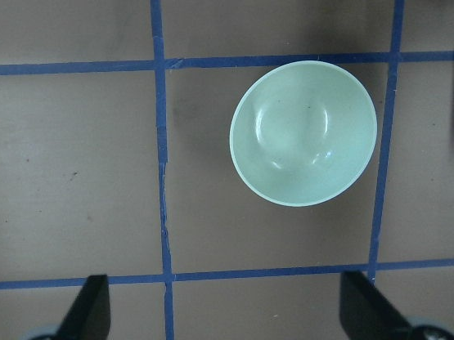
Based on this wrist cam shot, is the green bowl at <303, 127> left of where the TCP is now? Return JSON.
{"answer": false}

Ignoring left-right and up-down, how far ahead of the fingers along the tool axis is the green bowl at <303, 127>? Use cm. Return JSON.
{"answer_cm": 24.6}

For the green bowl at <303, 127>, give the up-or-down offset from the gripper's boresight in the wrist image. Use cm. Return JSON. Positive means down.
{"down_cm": -4.8}

